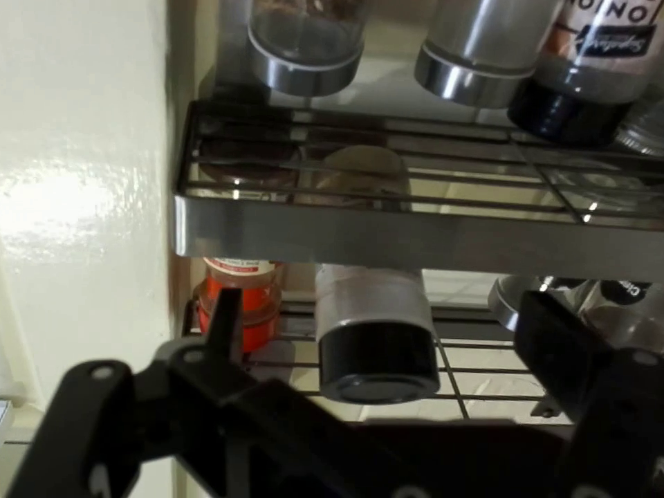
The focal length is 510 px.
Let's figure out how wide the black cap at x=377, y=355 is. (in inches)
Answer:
about 1.6 in
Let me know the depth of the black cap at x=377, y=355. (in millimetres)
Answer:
about 174 mm
